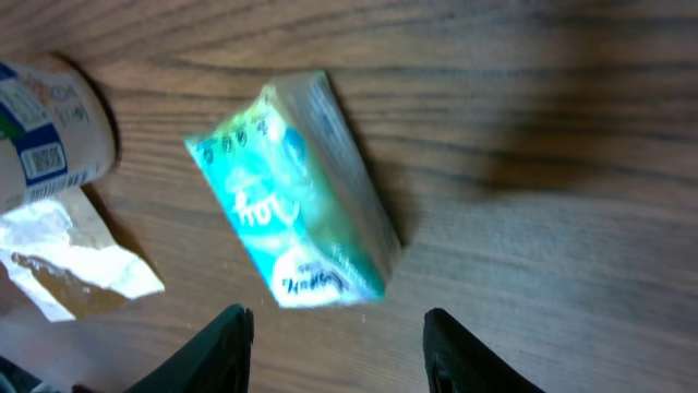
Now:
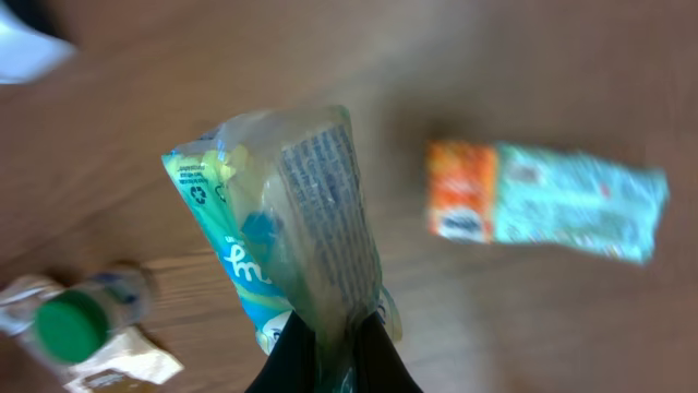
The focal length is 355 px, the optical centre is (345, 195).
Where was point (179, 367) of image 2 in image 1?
[158, 284]
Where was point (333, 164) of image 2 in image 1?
moved
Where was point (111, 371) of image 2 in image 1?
[41, 260]
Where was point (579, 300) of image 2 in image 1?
out of view
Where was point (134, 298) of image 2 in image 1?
[45, 139]
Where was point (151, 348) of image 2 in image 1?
[111, 242]
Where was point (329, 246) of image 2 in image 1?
moved
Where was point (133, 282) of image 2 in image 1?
[51, 102]
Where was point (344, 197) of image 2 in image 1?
moved
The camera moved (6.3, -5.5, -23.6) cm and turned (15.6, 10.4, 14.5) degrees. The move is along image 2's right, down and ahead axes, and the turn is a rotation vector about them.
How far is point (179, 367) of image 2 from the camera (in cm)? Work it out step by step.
Same point in image 1: (158, 284)
Lens distortion: small
Corrected for the turn = (158, 284) rotated by (-15.6, -10.4, -14.5) degrees = (81, 487)
Shift in y = 487 - 367 = 120 px
Pixels from centre = 487 - 195 = 292 px
Depth = (focal length * move down - pixels from centre * move ahead) / shift = (355 * (-5.5) - 292 * (-23.6)) / 120 = (-1952.5 - (-6891.2)) / 120 = 4938.7 / 120 = 41.2 cm
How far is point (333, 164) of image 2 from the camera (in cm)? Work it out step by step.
Same point in image 1: it moved, so can't triangulate
Depth by eye ~ 7.9 cm
